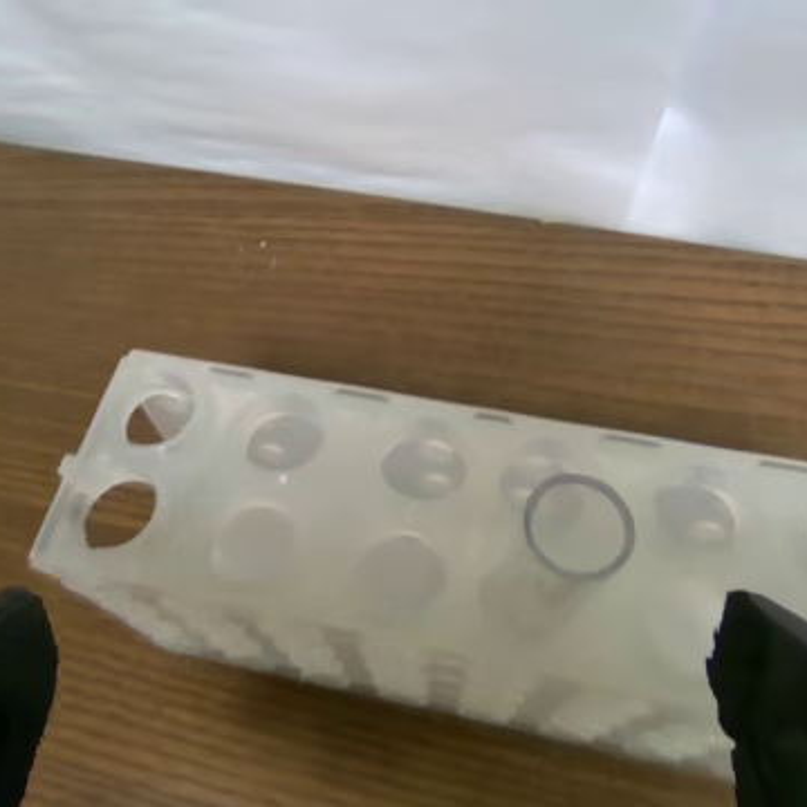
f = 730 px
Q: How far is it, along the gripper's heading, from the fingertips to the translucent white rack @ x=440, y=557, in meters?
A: 0.045 meters
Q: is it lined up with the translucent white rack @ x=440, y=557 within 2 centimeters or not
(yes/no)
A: no
